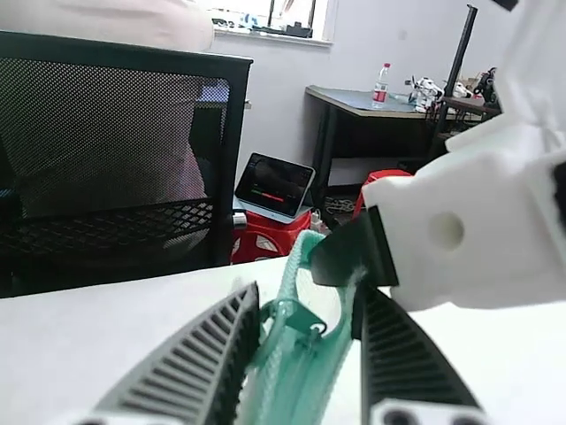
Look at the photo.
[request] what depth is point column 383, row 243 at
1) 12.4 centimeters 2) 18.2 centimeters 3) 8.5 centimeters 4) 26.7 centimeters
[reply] 1)
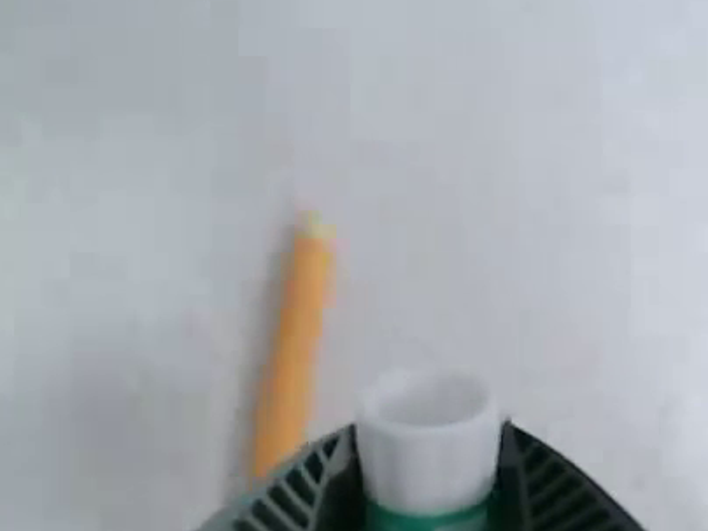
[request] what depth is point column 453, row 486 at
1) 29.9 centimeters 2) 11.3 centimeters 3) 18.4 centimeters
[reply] 2)
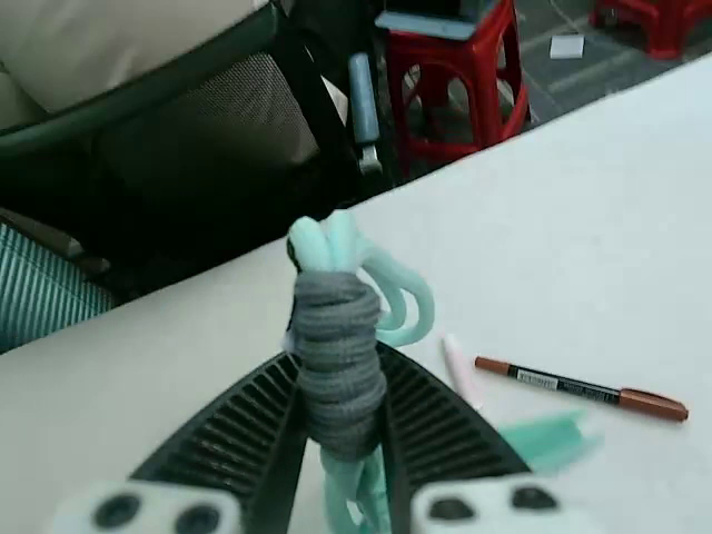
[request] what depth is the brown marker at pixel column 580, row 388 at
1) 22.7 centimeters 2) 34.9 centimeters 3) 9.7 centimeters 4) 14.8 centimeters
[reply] 2)
